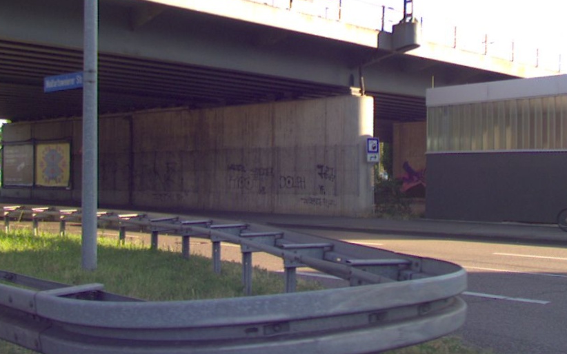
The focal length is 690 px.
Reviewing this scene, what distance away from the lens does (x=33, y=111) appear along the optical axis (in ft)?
122

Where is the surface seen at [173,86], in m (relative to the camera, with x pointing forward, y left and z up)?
(28.13, 4.53, 3.61)

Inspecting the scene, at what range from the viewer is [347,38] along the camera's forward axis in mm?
24695

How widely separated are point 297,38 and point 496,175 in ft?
28.0

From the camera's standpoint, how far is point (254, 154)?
30.4 m

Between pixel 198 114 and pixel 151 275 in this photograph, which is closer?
pixel 151 275

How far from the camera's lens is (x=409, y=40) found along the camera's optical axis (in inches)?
1028

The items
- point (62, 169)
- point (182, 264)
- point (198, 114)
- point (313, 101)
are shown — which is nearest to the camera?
point (182, 264)

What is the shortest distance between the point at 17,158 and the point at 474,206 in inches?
1171

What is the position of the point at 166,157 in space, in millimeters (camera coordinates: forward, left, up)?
(34076, 5842, 948)

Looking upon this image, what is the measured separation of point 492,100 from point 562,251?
859 cm

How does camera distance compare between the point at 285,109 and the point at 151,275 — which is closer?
the point at 151,275

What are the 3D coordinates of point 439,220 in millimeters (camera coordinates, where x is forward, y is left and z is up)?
(25410, -5716, -1534)

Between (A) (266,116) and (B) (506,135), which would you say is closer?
(B) (506,135)

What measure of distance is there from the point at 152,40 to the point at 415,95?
545 inches

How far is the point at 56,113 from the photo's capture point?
127ft

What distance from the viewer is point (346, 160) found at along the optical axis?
2736cm

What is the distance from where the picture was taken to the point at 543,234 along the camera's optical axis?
20424 mm

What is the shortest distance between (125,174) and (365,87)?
14.3m

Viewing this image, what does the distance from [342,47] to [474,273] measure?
16.2 m

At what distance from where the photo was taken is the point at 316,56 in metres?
26.8

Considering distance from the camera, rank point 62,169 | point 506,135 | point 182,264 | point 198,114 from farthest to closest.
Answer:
point 62,169 → point 198,114 → point 506,135 → point 182,264

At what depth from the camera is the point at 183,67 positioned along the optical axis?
931 inches
